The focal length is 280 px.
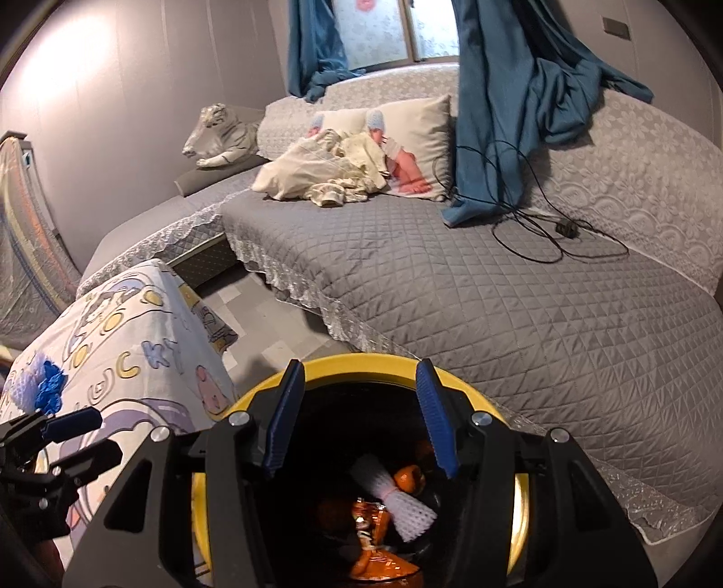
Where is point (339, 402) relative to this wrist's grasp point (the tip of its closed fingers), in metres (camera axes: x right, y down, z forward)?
(-0.024, 0.075, 0.142)

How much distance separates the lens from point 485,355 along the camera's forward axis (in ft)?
1.297

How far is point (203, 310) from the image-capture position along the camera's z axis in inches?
26.56

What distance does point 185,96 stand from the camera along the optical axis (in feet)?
4.658

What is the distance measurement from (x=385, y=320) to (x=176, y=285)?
19.86 inches

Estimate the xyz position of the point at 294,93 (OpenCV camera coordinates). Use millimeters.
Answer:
(-439, -1310, 1435)

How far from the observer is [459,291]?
460 mm

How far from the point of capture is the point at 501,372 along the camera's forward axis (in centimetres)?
37.7

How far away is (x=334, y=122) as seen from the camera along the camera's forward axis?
106.4cm

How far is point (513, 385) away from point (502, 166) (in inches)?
25.79

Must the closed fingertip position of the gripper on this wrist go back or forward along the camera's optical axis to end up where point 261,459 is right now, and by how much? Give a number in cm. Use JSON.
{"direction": "back", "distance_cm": 6.6}

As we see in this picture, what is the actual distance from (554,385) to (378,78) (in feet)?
4.438

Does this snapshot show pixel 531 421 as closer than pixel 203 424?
No

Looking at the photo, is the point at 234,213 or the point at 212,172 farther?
the point at 212,172

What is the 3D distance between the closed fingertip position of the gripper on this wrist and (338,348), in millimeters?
850

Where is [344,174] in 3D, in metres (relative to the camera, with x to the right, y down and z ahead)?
(-0.059, -0.419, 0.910)

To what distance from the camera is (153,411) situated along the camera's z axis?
0.749 feet

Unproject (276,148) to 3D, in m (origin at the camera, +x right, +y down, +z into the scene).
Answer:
(-0.600, -1.032, 1.713)

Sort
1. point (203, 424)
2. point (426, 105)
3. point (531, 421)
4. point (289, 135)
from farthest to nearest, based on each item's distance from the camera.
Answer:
1. point (289, 135)
2. point (426, 105)
3. point (531, 421)
4. point (203, 424)

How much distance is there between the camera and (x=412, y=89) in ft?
2.963

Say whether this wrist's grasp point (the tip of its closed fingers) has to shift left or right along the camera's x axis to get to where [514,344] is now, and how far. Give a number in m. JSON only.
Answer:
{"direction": "right", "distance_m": 0.227}

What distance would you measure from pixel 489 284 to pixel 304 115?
155.0cm

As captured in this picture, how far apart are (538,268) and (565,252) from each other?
0.139m

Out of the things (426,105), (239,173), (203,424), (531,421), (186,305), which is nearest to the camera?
(203,424)

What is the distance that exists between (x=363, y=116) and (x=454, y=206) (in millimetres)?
621

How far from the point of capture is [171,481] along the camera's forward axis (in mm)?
47

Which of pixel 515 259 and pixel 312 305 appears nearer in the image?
pixel 515 259
